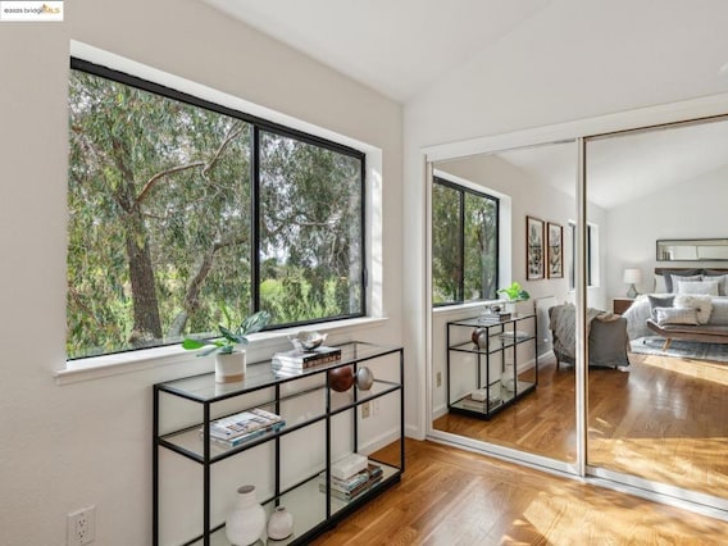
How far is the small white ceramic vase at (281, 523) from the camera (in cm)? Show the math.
Opposite edges: (280, 505), (280, 541)
Physical span ≈ 15.8 cm
Apparent span = 541 − 505 = 36 px
Focal length ≈ 440 px
Distance = focal length × physical span ÷ apparent span = 440 × 15.8 ÷ 36 = 193.1 cm
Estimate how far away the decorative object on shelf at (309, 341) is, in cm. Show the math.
Opposite edges: (290, 340), (326, 340)
Physical span ≈ 18.4 cm
Apparent span = 326 − 290 = 36 px
Distance = focal length × physical span ÷ apparent span = 440 × 18.4 ÷ 36 = 224.9 cm
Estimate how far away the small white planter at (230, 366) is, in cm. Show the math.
Opposite edges: (230, 352), (230, 383)
Physical span ≈ 12.8 cm
Apparent span = 383 − 352 = 31 px
Distance = focal length × physical span ÷ apparent span = 440 × 12.8 ÷ 31 = 181.7 cm
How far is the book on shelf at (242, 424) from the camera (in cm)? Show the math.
Opposite edges: (210, 434), (279, 416)
Physical span ≈ 29.7 cm
Apparent span = √((279 − 210)² + (434 − 416)²) = 71 px
Distance = focal length × physical span ÷ apparent span = 440 × 29.7 ÷ 71 = 184.1 cm
